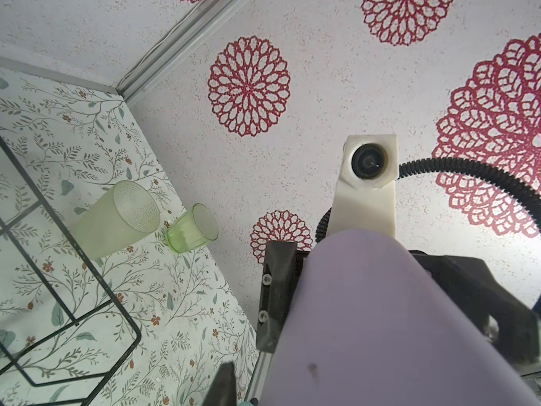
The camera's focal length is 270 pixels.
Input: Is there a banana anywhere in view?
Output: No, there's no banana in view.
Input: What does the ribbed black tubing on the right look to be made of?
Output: Probably plastic
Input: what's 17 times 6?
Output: 17 times 6 is 102.
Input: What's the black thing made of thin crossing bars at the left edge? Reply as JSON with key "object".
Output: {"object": "wire rack"}
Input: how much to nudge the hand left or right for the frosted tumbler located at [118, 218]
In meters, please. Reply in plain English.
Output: It's 0.175 m left.
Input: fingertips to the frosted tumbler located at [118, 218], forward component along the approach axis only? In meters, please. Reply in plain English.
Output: It's 0.251 m.
